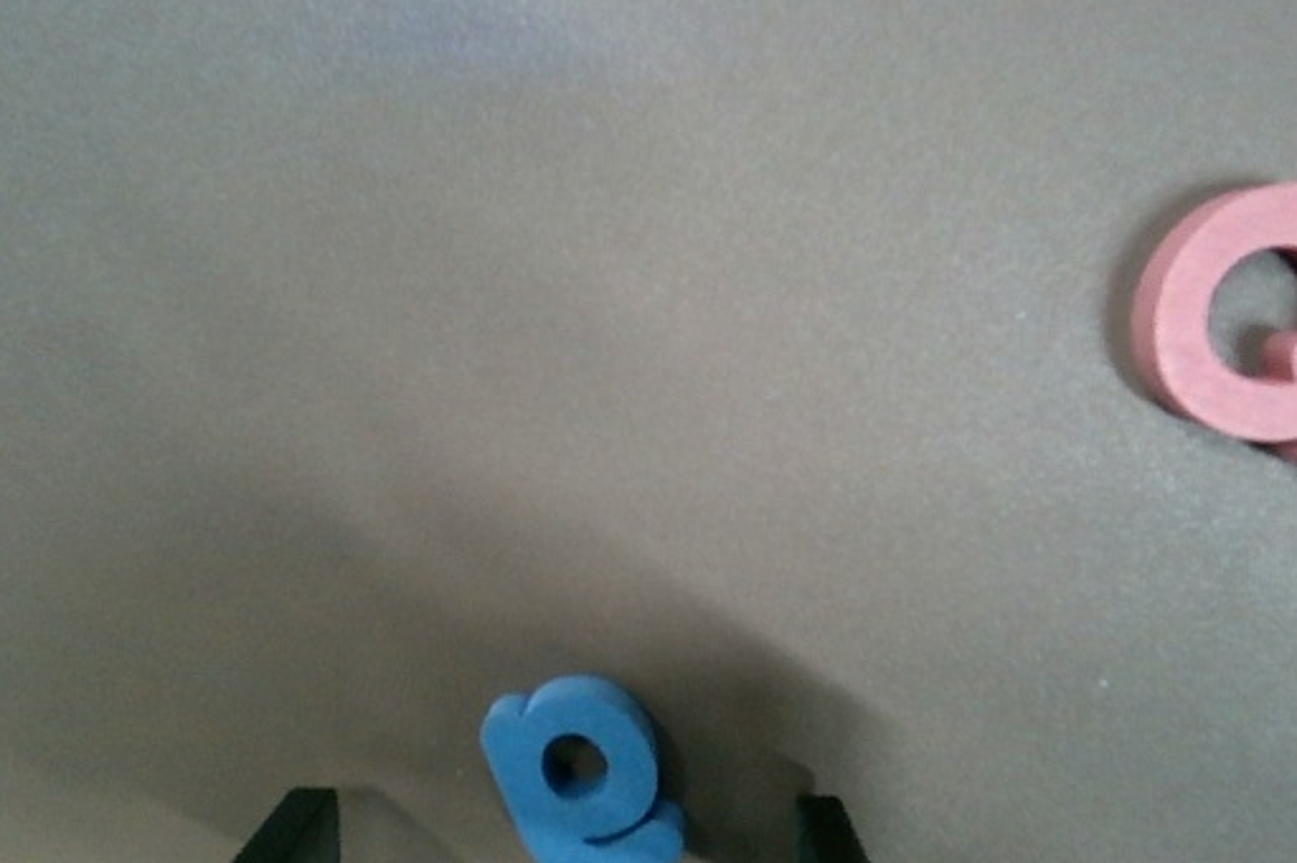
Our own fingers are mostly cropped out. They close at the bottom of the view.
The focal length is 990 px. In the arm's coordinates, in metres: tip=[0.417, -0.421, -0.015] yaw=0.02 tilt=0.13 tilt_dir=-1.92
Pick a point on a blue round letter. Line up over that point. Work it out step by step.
Blue round letter: pixel (582, 780)
Going straight down, the gripper lands at: (565, 860)
Gap right in the image ≈ 0.004 m
Gap up in the image ≈ 0.020 m
Image right, in the arm's axes = (cos(yaw), sin(yaw)) = (cos(0.02), sin(0.02)) = (1.000, 0.020)
Image up, in the arm's axes = (-sin(yaw), cos(yaw)) = (-0.020, 1.000)
Move = gap right × image right + gap up × image up = 0.004 × (1.000, 0.020) + 0.020 × (-0.020, 1.000) = (0.004, 0.020) m
New position = tip + move = (0.417, -0.421) + (0.004, 0.020) = (0.421, -0.401) m
Length of the move = √(0.004² + 0.020²) = 0.02040 m
Lined up before the move (within 0.02 m)? 0.02040 ≥ 0.02, so no
